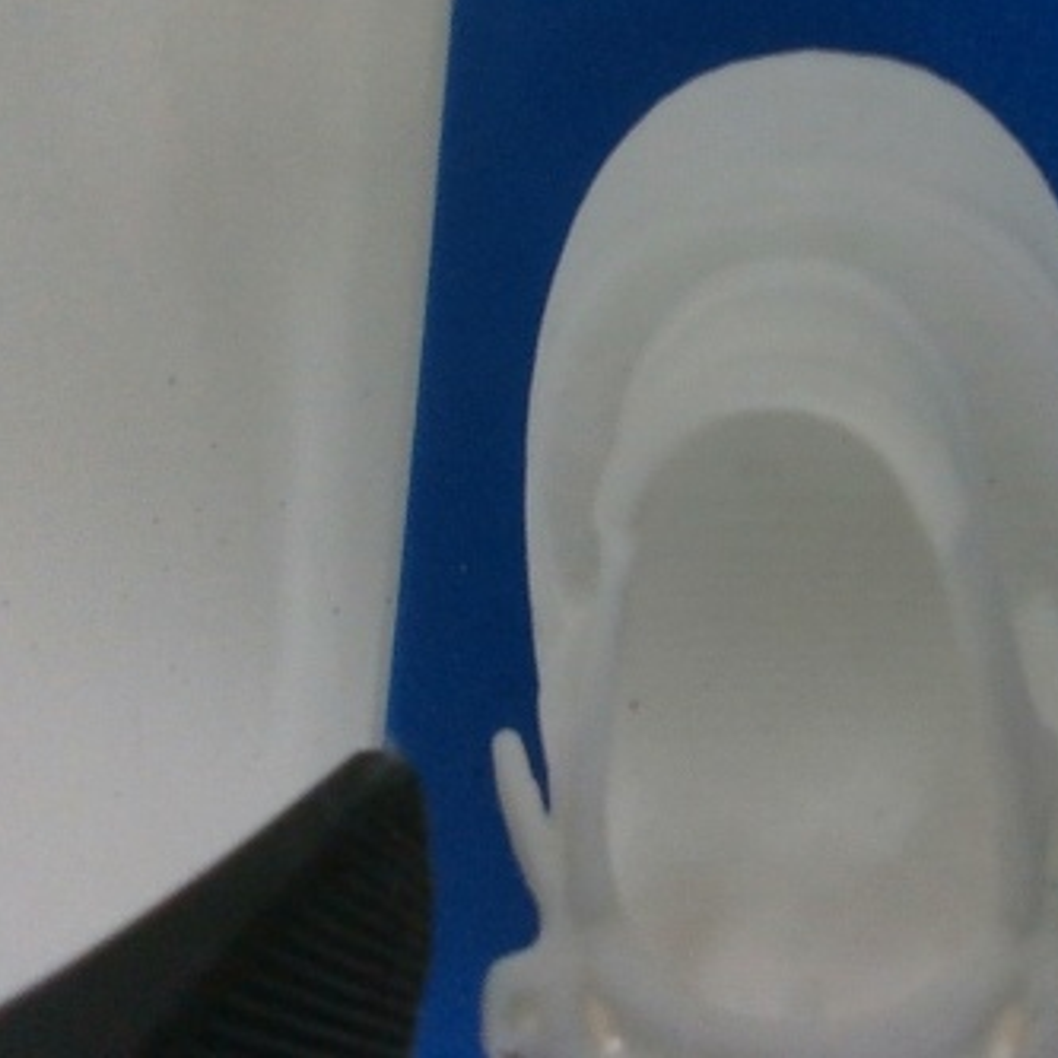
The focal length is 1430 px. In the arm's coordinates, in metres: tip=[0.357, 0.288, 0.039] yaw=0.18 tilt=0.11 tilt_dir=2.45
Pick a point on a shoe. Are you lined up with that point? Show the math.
Shoe: at (814, 551)
Going straight down, the gripper lands at: (822, 784)
Offset right in the image ≈ -0.001 m
Offset up in the image ≈ 0.024 m
Image right, in the arm's axes = (cos(yaw), sin(yaw)) = (cos(0.18), sin(0.18)) = (0.984, 0.179)
Image up, in the arm's axes = (-sin(yaw), cos(yaw)) = (-0.179, 0.984)
Move = offset right · image right + offset up · image up = -0.001 · (0.984, 0.179) + 0.024 · (-0.179, 0.984) = (-0.005, 0.023) m
Target = tip + move = (0.357, 0.288) + (-0.005, 0.023) = (0.352, 0.311) m
Length of the move = √((-0.005)² + 0.023²) = 0.024 m
Lined up (within 0.02 m)? 0.024 ≥ 0.02, so no
